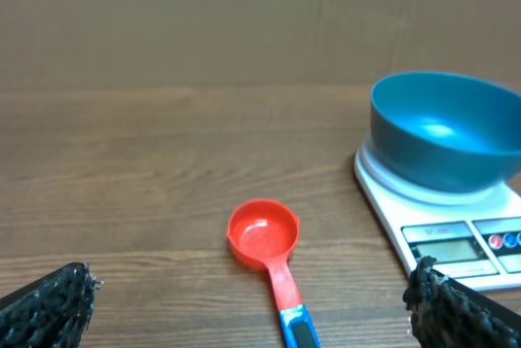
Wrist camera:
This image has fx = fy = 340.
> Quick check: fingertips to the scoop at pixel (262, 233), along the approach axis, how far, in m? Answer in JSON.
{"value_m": 0.193}
